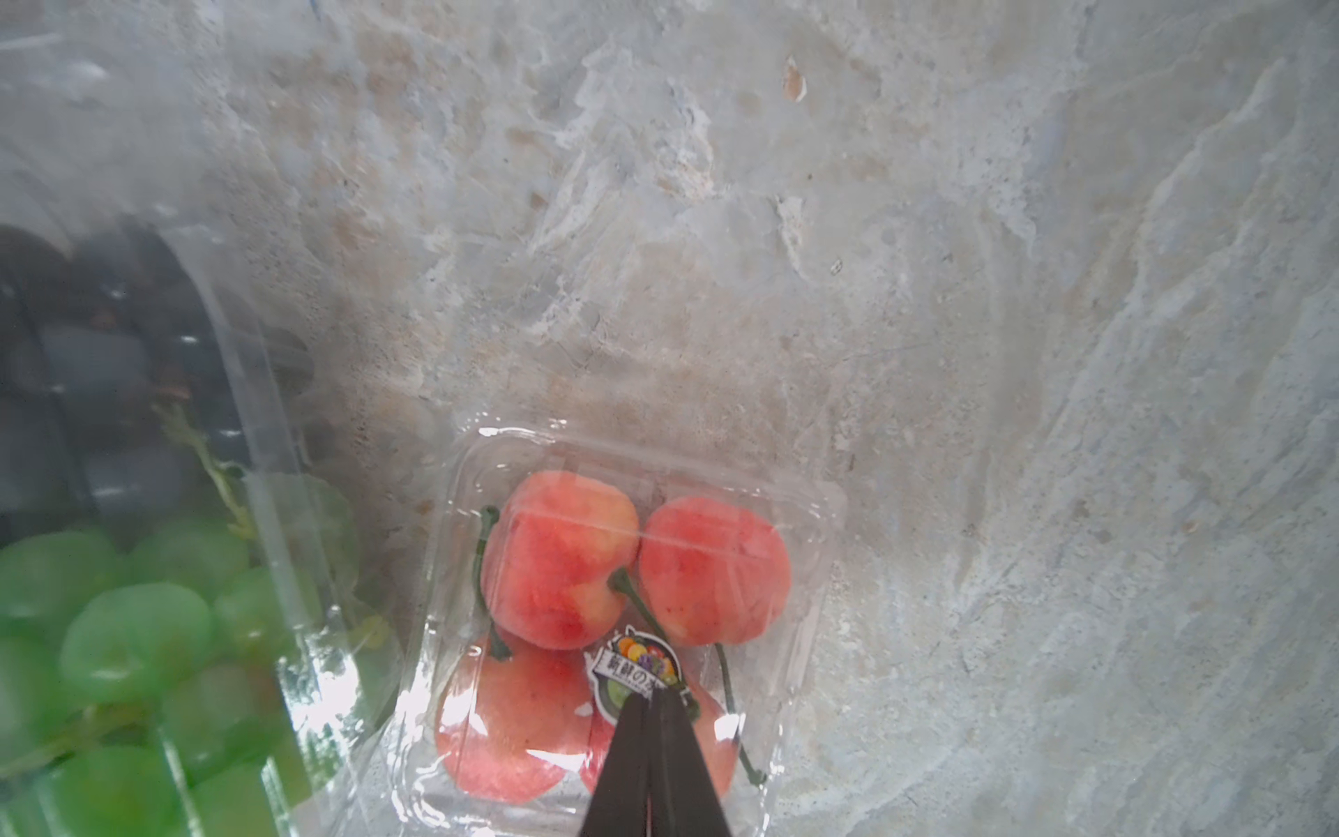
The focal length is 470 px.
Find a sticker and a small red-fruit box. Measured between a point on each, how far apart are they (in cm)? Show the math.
Sticker: pixel (637, 663), depth ≈ 11.5 cm
Small red-fruit box: pixel (565, 559), depth ≈ 11.6 cm
Gap across the image ≈ 2.9 cm
Depth gap = 11.6 - 11.5 = 0.1 cm
Distance = √(gap across the image² + depth gap²) = √(2.9² + 0.1²) = 2.9 cm
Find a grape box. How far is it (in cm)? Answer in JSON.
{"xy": [131, 637], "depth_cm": 8.3}
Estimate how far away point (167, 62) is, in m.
0.133
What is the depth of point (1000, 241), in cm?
16.0
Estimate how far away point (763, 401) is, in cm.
15.6
